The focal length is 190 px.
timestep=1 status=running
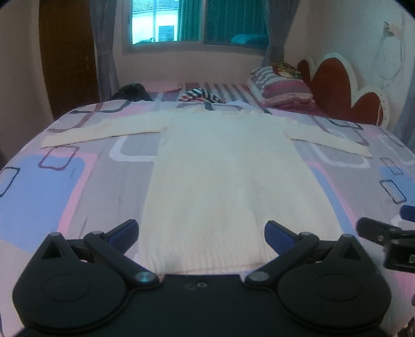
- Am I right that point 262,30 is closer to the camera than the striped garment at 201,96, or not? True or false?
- False
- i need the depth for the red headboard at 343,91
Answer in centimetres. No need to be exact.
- 118 centimeters
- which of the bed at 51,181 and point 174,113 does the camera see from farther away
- Point 174,113
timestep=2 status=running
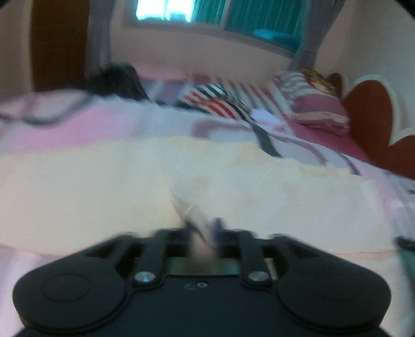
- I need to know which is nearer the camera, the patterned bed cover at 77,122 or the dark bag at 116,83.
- The patterned bed cover
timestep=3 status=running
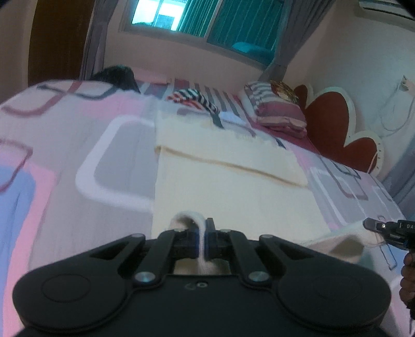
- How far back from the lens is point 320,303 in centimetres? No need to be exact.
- 4 centimeters
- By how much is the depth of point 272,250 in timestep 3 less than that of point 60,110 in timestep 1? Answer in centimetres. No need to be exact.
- 185 centimeters
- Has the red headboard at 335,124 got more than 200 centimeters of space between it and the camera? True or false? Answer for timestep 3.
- False
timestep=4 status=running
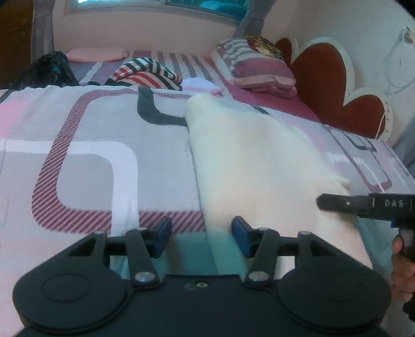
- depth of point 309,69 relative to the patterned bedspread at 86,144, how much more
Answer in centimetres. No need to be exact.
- 99 centimeters
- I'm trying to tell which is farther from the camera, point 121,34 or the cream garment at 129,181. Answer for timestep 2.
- Point 121,34
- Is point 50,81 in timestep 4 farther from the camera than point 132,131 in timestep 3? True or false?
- True
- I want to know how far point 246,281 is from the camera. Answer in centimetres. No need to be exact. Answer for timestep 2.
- 6 centimeters
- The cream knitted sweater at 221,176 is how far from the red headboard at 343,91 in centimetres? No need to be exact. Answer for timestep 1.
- 156 centimeters
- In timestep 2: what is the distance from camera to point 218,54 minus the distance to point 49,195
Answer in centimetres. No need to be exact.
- 129 centimeters
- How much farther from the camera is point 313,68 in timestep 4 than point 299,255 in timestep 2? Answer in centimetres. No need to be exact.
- 105 centimeters
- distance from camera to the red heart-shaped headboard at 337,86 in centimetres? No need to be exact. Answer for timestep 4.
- 97 centimeters
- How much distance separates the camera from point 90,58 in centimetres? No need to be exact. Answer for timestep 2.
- 121 centimeters
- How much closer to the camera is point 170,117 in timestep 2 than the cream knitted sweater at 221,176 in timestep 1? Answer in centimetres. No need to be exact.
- 9 centimeters
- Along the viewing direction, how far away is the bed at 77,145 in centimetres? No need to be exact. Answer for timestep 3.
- 27 centimeters
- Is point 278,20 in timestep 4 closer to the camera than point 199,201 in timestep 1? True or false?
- False
